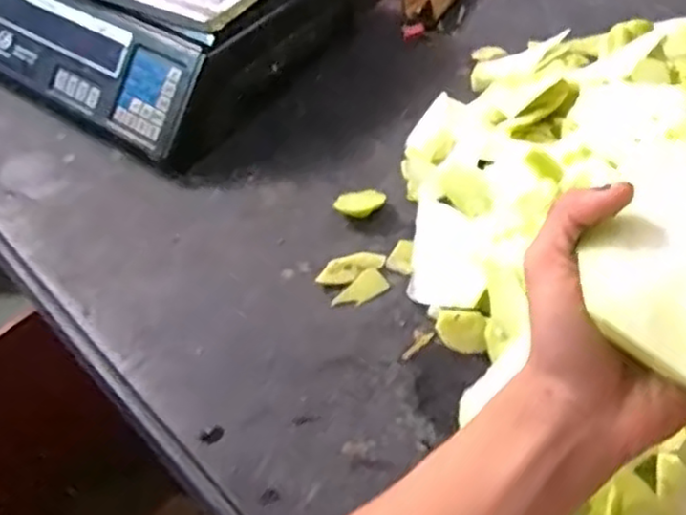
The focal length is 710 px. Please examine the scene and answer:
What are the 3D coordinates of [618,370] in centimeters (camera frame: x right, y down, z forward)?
(11.8, 4.7, 30.2)

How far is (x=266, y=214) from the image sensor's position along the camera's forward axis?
1.886 ft

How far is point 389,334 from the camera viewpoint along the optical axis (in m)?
0.491

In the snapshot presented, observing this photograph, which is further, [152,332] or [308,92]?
[308,92]

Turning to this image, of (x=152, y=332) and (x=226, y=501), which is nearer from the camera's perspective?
(x=226, y=501)

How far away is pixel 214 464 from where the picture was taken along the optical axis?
0.455 meters

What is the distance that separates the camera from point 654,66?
1.759 ft

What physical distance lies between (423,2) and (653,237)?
51.4cm

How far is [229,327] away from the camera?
1.672 ft

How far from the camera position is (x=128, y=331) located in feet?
1.703

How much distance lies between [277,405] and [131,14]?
36.4 centimetres

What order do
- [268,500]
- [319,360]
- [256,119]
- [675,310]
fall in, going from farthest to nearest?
[256,119] > [319,360] > [268,500] > [675,310]

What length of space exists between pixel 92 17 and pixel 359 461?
464 mm

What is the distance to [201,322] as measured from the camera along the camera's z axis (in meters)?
0.515

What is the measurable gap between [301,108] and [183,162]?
0.372ft

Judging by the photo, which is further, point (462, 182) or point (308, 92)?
point (308, 92)

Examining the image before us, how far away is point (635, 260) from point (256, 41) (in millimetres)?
421

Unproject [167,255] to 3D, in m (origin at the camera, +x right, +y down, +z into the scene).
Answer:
(-0.128, -0.005, 0.547)

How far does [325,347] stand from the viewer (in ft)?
1.596

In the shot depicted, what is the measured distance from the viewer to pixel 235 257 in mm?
547

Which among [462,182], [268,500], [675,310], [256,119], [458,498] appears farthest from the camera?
[256,119]

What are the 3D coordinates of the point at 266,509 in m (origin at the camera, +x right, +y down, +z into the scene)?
(-0.041, 0.139, 0.431)

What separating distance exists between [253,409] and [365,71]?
0.349m
